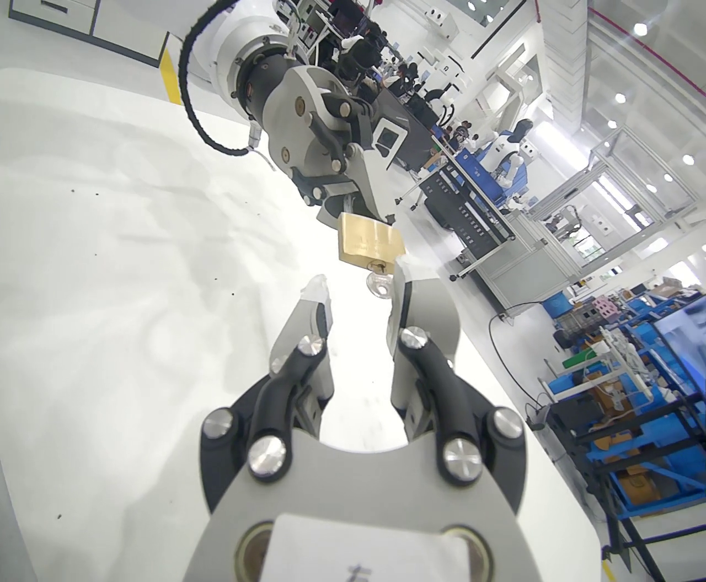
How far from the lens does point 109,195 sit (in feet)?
0.81

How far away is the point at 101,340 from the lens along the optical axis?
183 millimetres

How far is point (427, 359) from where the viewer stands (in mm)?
79

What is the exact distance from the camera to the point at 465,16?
5101mm

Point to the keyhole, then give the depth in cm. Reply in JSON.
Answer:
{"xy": [377, 267], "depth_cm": 15.6}

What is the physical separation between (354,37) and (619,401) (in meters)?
5.91

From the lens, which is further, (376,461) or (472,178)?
(472,178)

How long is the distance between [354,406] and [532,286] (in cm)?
304.1

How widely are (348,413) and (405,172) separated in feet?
14.99

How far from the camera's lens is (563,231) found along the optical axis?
266.1cm

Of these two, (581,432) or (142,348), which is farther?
(581,432)

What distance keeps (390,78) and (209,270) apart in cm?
501.8

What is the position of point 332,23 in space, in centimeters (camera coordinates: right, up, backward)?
(-41.0, 427.1, -415.0)

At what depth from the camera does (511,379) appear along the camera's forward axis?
220.3cm

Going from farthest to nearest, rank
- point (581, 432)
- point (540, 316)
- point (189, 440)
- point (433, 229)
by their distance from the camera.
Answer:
point (540, 316)
point (433, 229)
point (581, 432)
point (189, 440)

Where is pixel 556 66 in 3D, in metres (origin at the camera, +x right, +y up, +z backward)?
(4.070, 4.343, -4.980)

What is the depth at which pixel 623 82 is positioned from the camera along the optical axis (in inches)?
163.25

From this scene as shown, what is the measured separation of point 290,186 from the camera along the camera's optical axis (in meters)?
0.46
